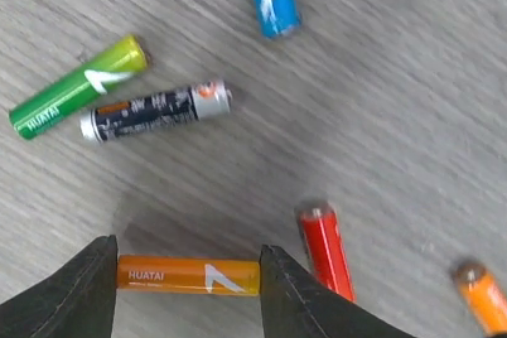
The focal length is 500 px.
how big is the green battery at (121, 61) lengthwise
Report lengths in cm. 4.3 centimeters
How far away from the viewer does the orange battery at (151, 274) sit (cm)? 14.6 centimeters
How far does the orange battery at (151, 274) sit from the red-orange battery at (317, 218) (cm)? 5.1 centimeters
